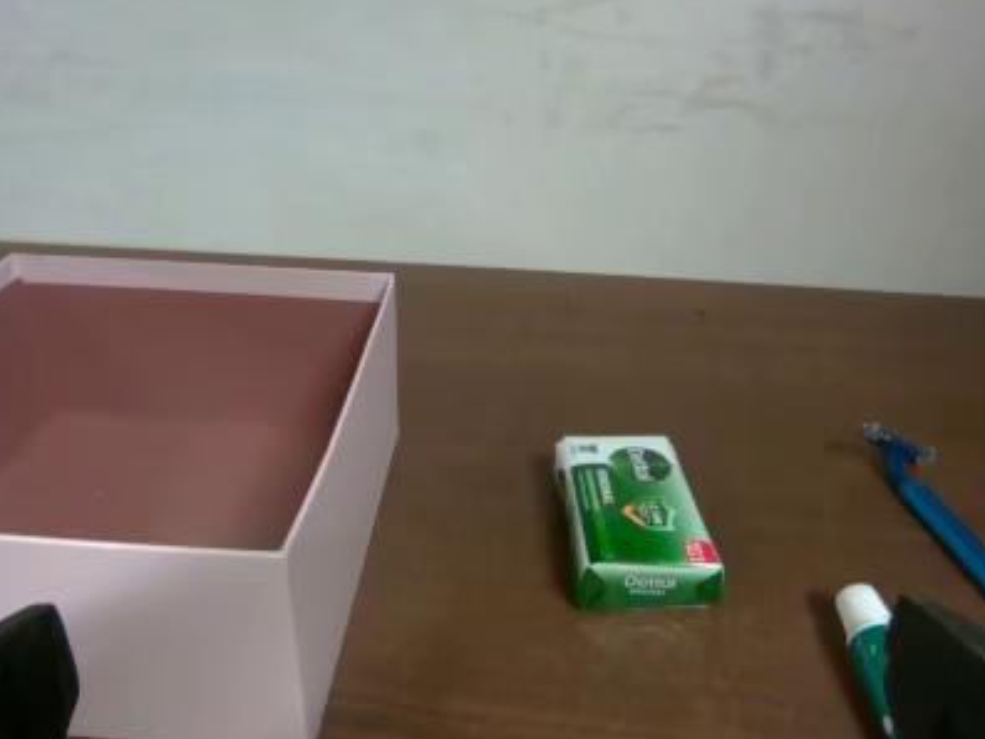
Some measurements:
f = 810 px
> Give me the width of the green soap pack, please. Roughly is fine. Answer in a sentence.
From the image, the width of the green soap pack is estimated at 55 mm.
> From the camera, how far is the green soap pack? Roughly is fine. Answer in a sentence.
The estimated depth of the green soap pack from the camera is 315 mm.
